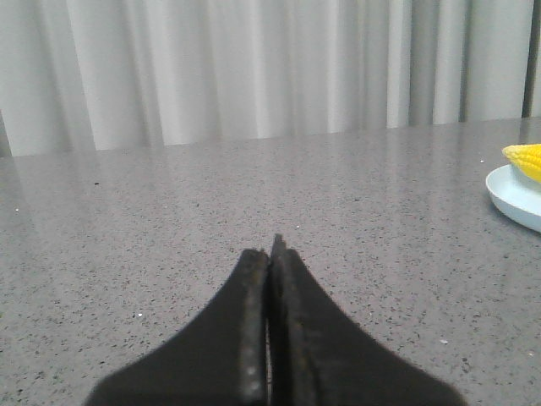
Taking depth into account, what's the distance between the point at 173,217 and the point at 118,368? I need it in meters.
Looks like 0.216 m.
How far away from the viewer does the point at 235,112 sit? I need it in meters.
About 0.759 m.
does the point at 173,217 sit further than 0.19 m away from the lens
Yes
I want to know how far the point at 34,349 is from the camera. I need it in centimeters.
Depth: 25.7 cm.
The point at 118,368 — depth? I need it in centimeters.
Approximately 23.3 cm.
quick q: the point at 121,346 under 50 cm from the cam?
Yes
